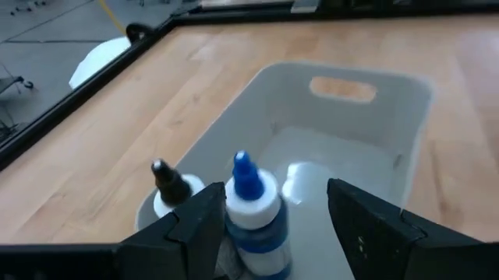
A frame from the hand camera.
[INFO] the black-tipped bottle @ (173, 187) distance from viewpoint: 0.116 metres.
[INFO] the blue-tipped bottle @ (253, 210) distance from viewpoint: 0.117 metres.
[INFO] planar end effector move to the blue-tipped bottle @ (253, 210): Left 0.009 metres, then down 0.014 metres.
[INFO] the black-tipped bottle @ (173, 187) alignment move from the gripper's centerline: Left 0.046 metres, then down 0.003 metres.
